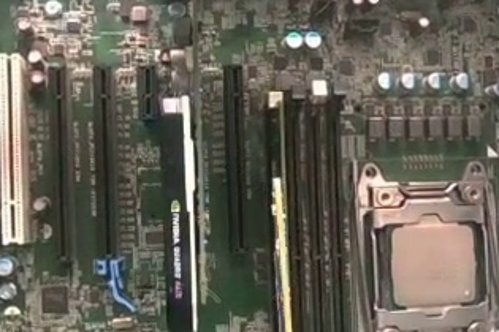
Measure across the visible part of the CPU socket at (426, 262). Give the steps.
Physical size ≈ 7.4 cm
Edges: (356, 268), (497, 257)
Size in the image = √((497 − 356)² + (268 − 257)²) = 141 px
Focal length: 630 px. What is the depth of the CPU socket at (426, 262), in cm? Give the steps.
Depth = focal length × physical size ÷ size in the image = 630 × 7.4 ÷ 141 = 33.1 cm
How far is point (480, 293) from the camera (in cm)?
31.6
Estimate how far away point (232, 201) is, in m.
0.30
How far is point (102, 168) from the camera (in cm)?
29.3
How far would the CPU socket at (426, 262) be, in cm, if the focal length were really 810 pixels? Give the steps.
Depth = focal length × physical size ÷ size in the image = 810 × 7.4 ÷ 141 = 42.5 cm
